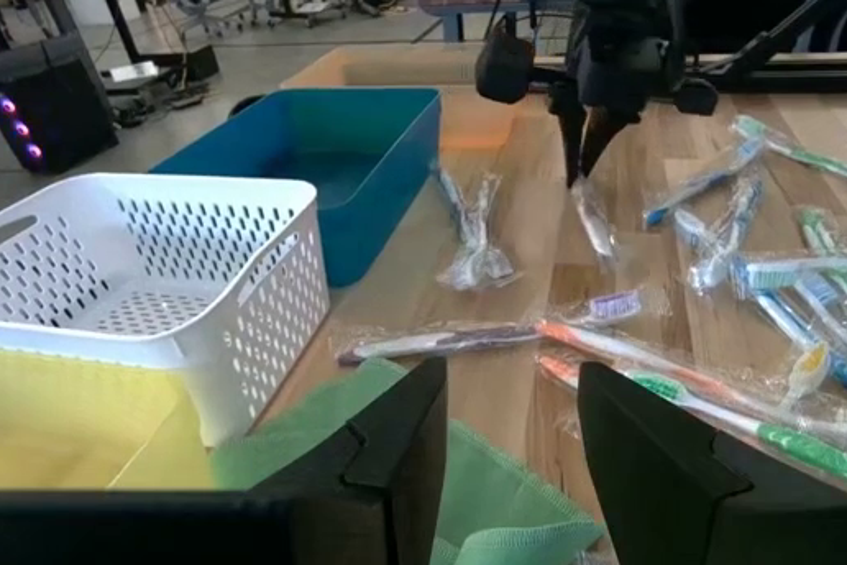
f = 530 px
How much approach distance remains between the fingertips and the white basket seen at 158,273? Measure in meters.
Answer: About 0.277 meters.
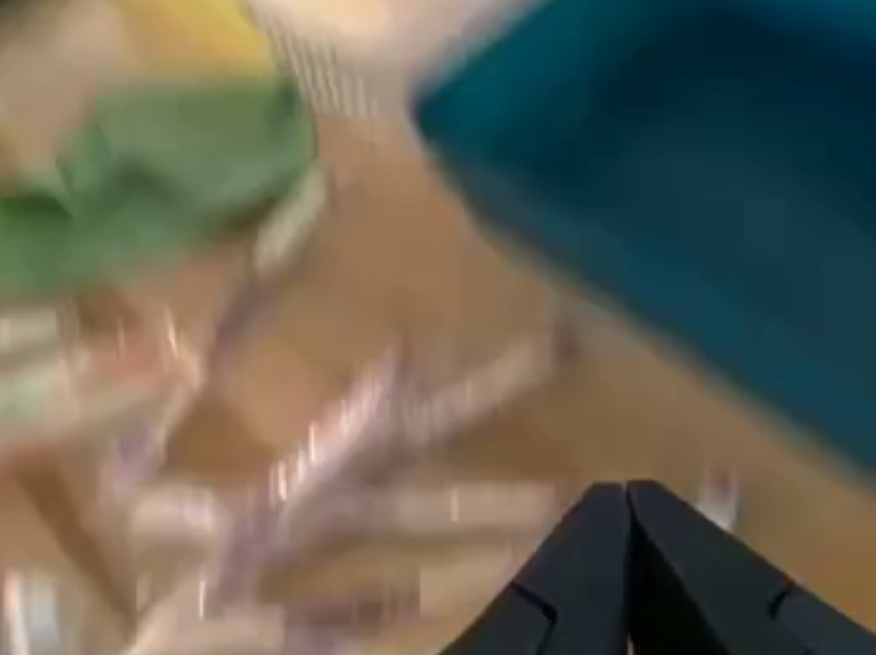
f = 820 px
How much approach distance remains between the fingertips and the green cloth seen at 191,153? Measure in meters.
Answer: About 0.340 meters.
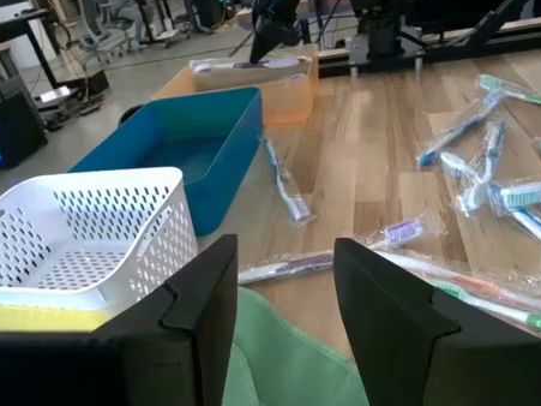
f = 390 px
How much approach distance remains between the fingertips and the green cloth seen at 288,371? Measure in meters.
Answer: About 0.102 meters.
